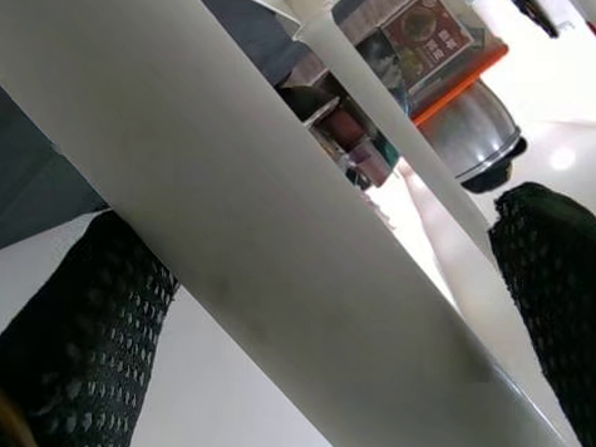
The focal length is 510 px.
The camera sees the spot at (331,173) at a depth of 87 millimeters.
Seen from the camera, the spot at (569,255) lies at a depth of 74 millimeters.
Of the spot at (34,190) and the spot at (277,109), the one with the larger depth is the spot at (34,190).
The image puts the spot at (511,244) at a depth of 91 millimeters.
Looking through the camera, the spot at (580,318) is about 70 millimeters away.
